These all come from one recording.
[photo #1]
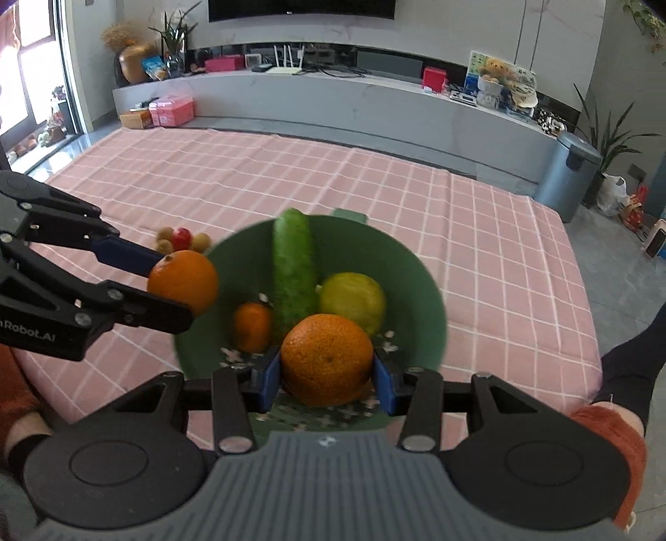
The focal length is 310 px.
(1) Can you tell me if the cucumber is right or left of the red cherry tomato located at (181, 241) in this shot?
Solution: right
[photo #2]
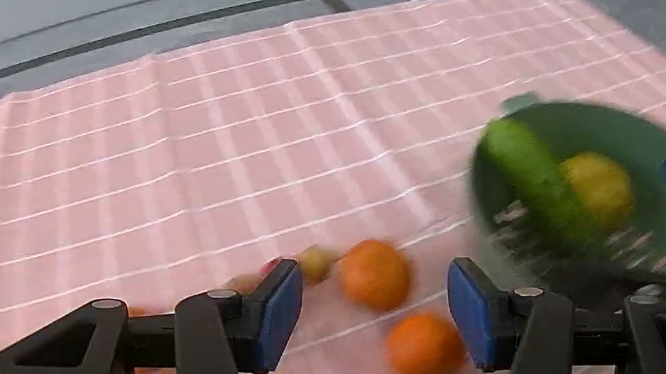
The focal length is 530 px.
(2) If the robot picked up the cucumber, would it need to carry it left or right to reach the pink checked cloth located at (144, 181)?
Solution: left
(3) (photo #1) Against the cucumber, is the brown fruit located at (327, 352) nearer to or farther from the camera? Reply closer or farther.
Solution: closer
